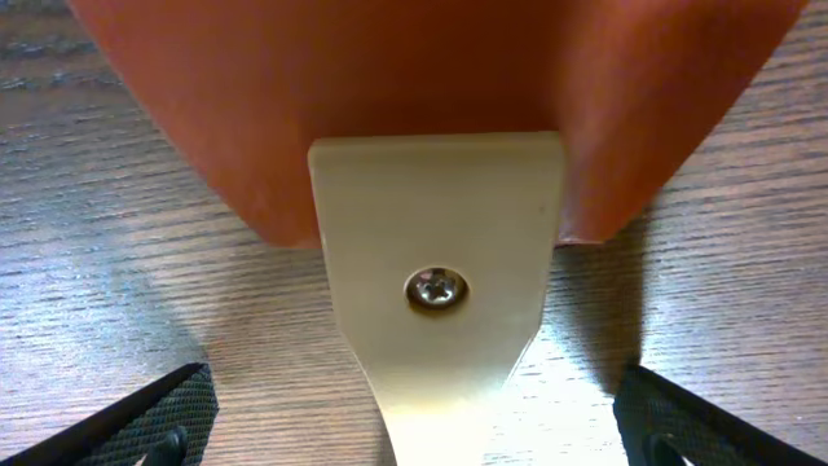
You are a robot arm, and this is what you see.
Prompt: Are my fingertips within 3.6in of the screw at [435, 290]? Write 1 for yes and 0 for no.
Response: 1

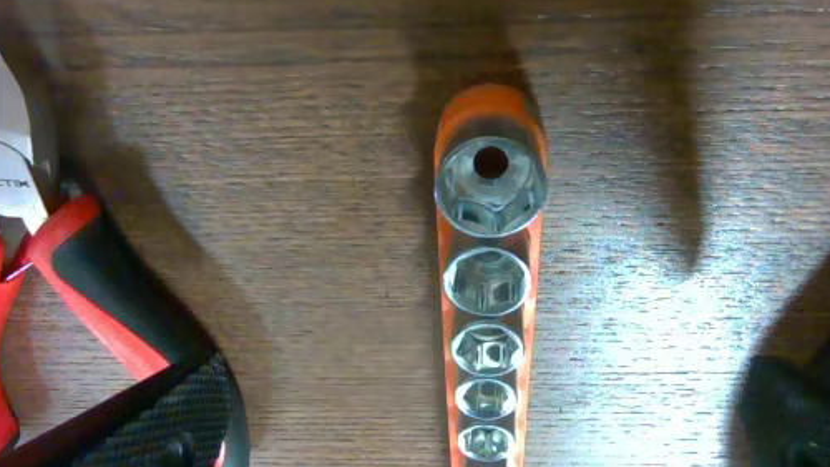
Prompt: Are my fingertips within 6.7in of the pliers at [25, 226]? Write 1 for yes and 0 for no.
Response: 1

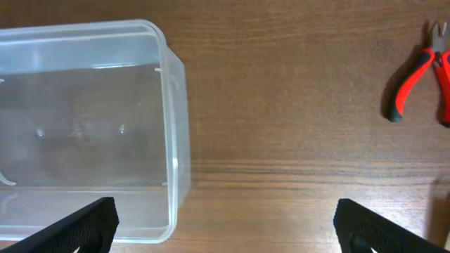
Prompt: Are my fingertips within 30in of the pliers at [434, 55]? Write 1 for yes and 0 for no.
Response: 1

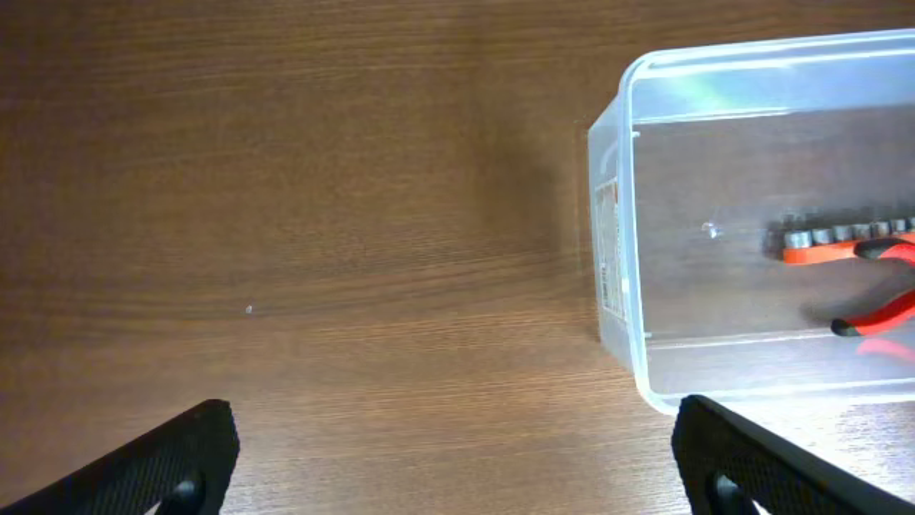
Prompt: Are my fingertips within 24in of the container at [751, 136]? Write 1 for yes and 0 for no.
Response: 1

